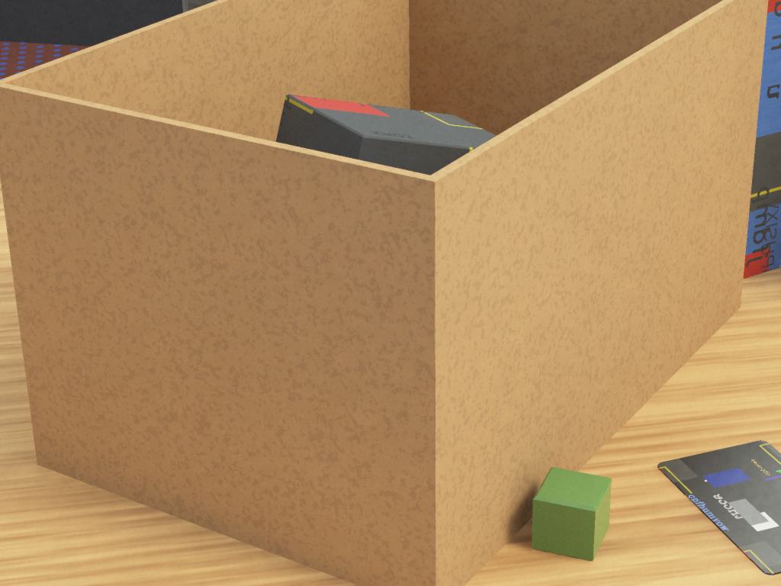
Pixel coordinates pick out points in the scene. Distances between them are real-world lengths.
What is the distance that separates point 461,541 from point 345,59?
308 millimetres

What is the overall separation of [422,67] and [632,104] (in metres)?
0.242

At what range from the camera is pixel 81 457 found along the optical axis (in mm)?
658

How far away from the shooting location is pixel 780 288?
824mm

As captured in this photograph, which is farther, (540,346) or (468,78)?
(468,78)

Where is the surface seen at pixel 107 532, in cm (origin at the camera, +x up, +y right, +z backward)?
(-9.6, -11.3, -62.9)

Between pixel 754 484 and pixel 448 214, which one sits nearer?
pixel 448 214

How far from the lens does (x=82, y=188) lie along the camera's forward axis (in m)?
0.596

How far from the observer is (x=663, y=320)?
713 millimetres

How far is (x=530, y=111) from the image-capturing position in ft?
2.707

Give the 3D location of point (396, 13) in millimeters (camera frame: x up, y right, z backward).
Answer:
(148, 3, -833)

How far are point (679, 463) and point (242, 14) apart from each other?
28.1 cm

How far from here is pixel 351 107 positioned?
0.689 metres

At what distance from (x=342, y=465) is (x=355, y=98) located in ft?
0.959

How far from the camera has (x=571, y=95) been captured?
1.907 feet

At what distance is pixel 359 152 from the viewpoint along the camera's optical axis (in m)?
0.635

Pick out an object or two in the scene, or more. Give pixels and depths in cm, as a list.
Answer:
- cube [571, 513]: 60.0 cm

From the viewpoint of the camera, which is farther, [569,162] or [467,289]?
[569,162]
